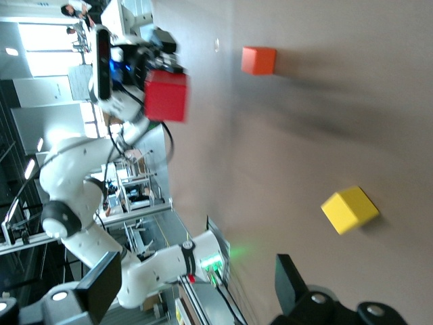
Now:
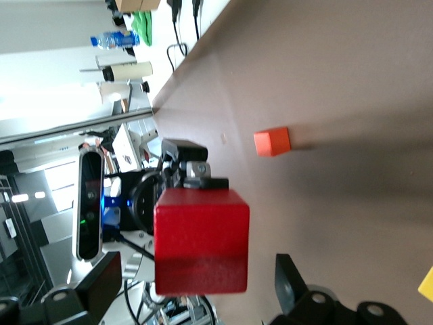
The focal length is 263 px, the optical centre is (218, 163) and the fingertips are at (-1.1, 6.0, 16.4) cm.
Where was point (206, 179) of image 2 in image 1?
[174, 67]
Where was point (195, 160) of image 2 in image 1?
[168, 52]
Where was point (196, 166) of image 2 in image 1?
[171, 55]
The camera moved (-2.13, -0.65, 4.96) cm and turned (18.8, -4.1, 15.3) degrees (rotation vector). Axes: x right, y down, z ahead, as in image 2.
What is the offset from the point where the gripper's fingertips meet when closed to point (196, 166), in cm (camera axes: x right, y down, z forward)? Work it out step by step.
Same point in image 1: (171, 55)
Lens distortion: small
Corrected for the turn = (171, 55) rotated by (-18.8, 4.1, -15.3) degrees = (179, 159)
Shift in x = 179 − 196 = -17 px
Pixels from centre = 179 − 218 = -39 px
Depth = (focal length × move right − pixels from centre × move ahead) / shift = (263 × (-2.13) − (-39) × 4.96) / (-17) = (-560.19 − (-193.44)) / (-17) = -366.75 / (-17) = 21.6 cm
Right of the camera = (x − centre x) × depth / focal length = (196 − 218) × 21.6 / 263 = -1.8 cm
Down from the camera = (y − centre y) × depth / focal length = (166 − 163) × 21.6 / 263 = 0.2 cm
From the fingertips = (right, down, depth) − fingertips = (-1.8, 0.2, 21.6) − (-1.1, 6.0, 16.4) = (-0.7, -5.8, 5.2) cm
Would closing now pinch that exact spot? no
